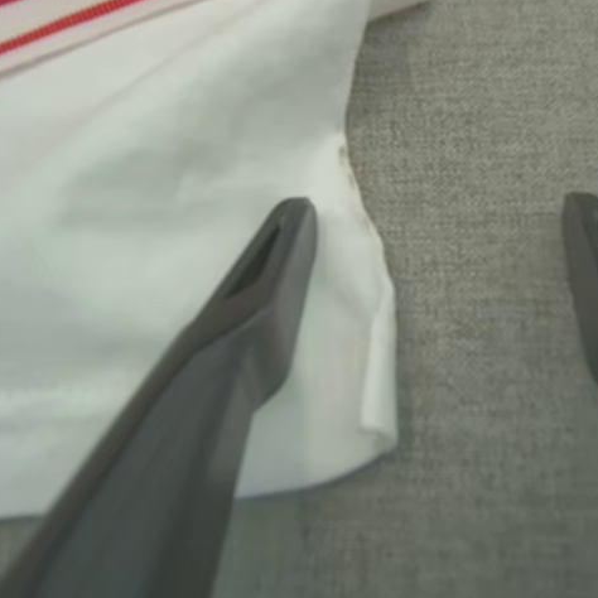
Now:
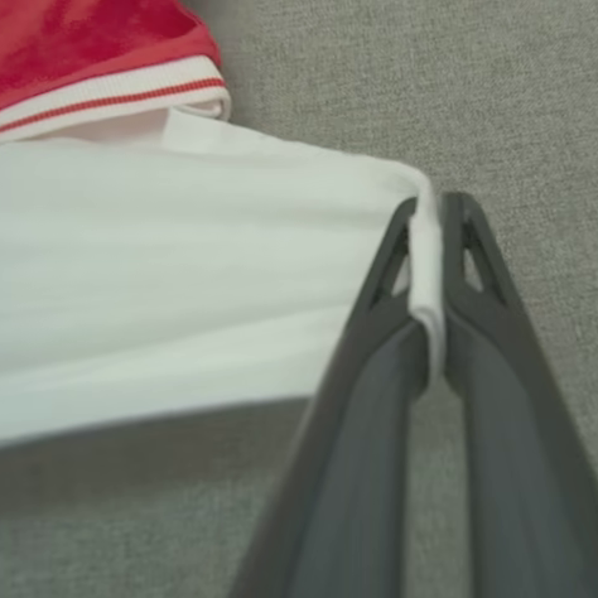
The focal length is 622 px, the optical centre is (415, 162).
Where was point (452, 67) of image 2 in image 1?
out of view
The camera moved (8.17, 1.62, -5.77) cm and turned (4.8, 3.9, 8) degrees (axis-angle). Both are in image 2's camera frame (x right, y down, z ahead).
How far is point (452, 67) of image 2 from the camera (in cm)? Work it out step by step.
Same point in image 1: out of view, so can't triangulate
Depth by eye ≈ 17.2 cm
